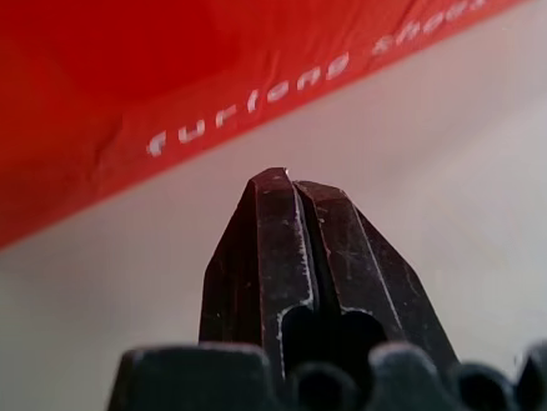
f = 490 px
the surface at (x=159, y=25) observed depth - 8.8 cm.
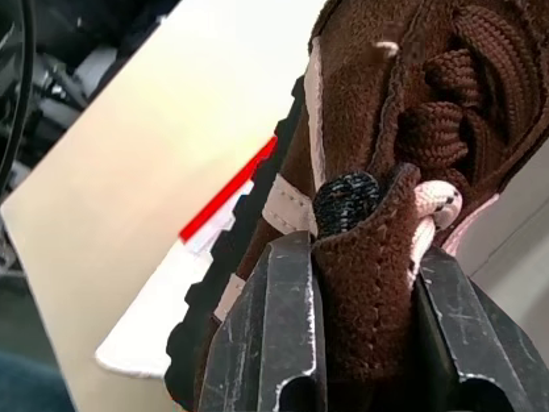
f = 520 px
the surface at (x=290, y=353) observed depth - 6.1 cm.
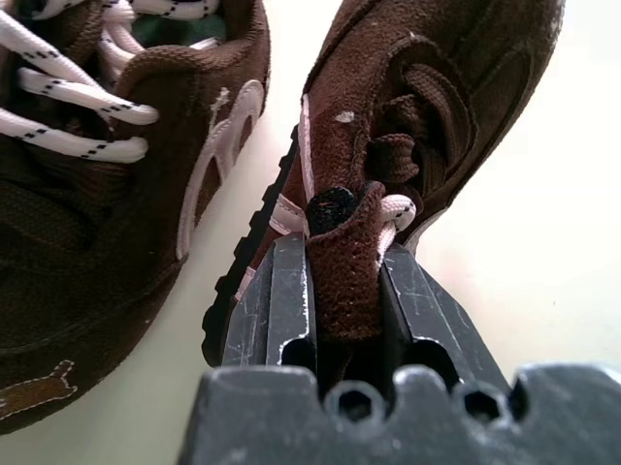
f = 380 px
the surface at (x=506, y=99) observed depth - 9.5 cm.
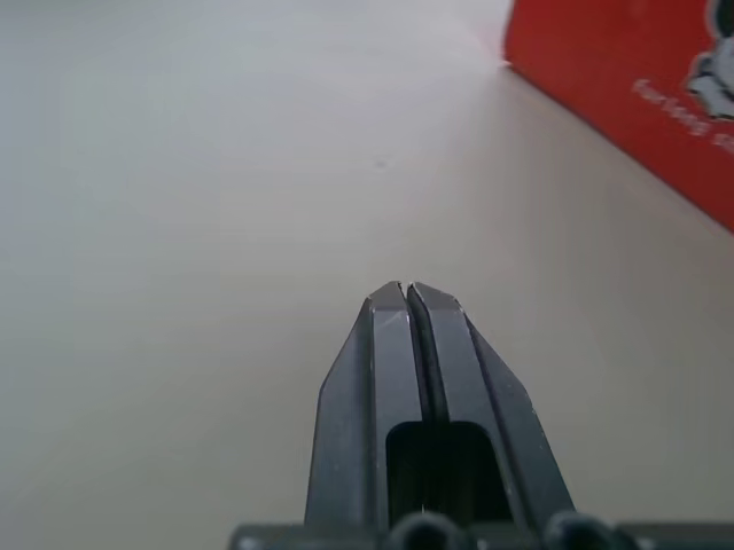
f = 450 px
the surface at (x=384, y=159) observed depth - 16.1 cm.
